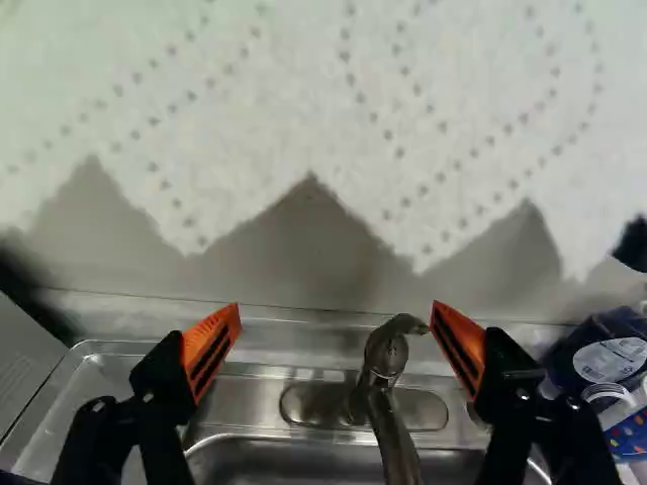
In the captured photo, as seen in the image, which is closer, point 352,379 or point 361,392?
point 361,392

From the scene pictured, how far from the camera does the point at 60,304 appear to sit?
37.1 centimetres

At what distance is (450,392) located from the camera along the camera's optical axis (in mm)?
403

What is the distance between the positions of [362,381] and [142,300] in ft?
1.186

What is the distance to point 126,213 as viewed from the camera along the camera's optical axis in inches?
11.25

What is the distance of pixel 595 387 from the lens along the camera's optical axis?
1.043 ft

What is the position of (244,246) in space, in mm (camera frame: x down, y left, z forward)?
(-8, 115, 314)

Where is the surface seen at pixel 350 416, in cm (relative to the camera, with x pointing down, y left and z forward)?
(24.4, -2.6, 35.7)

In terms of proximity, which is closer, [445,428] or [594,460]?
[594,460]

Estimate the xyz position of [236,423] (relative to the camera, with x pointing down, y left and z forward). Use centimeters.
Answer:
(25.1, 14.1, 35.1)

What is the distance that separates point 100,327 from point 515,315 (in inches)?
27.12

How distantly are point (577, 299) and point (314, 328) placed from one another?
41.7cm

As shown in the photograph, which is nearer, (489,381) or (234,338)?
(489,381)

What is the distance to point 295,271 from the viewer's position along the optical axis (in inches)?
13.47

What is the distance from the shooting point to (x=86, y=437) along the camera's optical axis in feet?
0.286

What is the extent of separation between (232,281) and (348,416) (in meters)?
0.265

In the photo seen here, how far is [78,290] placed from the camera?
1.259 ft

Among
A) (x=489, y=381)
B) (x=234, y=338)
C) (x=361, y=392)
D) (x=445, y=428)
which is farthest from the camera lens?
(x=445, y=428)

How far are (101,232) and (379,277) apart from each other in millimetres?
371

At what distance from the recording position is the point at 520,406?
0.098 m

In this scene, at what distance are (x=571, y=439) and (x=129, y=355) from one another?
552 mm

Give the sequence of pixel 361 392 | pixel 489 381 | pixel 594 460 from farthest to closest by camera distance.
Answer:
pixel 361 392, pixel 489 381, pixel 594 460

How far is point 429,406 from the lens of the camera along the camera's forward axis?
1.244 ft
